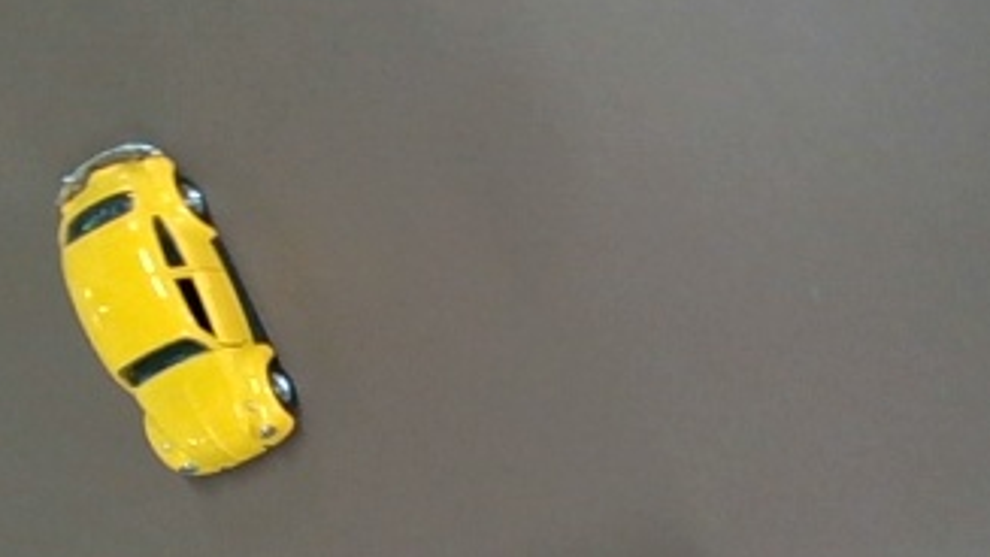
### Give me a length estimate for the yellow beetle car. In centimetres, please.
Measured along its longest side, the yellow beetle car is about 10.8 cm.

